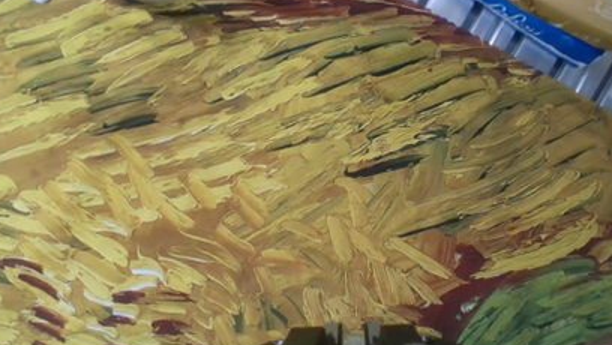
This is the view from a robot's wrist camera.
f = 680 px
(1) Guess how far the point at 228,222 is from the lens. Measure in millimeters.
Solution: 533 millimeters.
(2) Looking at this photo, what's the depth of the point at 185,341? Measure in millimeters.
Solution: 537 millimeters.
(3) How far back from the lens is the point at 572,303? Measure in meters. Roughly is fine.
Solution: 0.53 meters.
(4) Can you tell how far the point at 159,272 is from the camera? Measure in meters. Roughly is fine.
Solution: 0.54 meters.
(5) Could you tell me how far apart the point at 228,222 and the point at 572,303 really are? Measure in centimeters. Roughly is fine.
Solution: 28 centimeters.
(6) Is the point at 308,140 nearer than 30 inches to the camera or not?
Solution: Yes.
